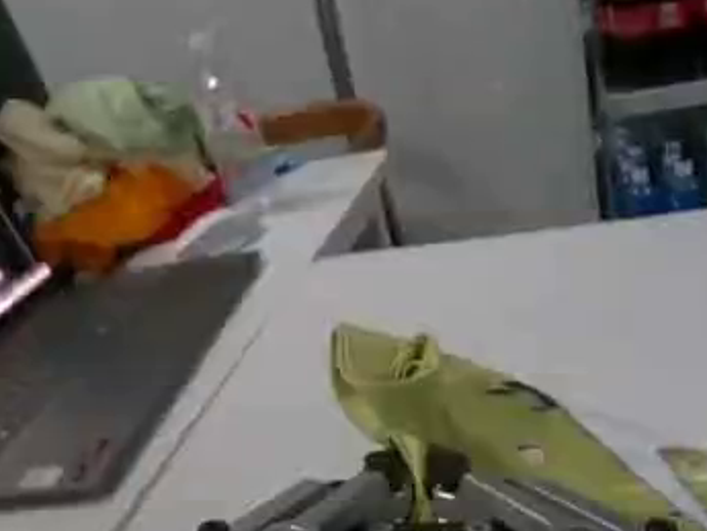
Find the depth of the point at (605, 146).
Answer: Depth: 1.166m.
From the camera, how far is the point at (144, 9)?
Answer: Close to 1.997m.
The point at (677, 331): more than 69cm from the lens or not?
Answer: No.
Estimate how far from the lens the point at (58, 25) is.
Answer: 2.089m, roughly.
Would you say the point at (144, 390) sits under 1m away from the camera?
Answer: Yes.
